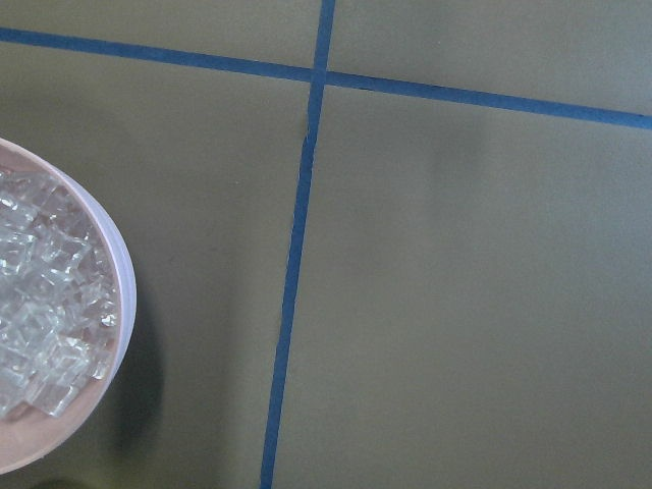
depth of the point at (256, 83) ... 35.3cm
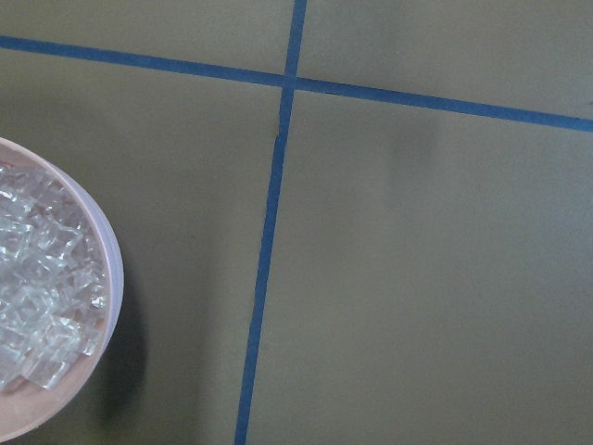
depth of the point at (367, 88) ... 35.9cm
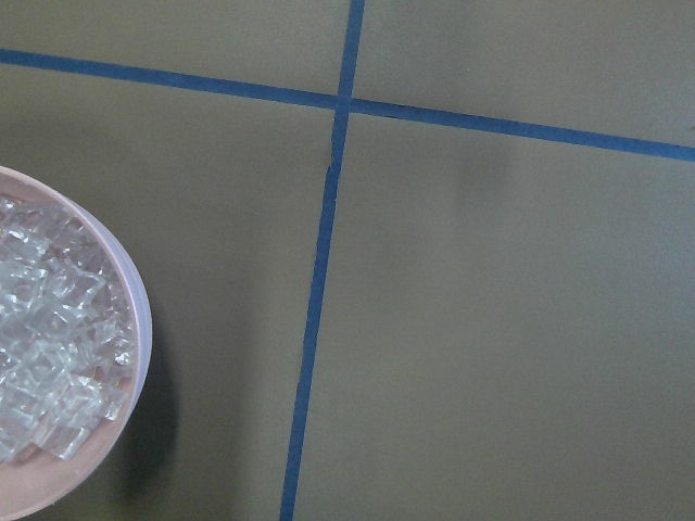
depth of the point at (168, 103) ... 36.0cm
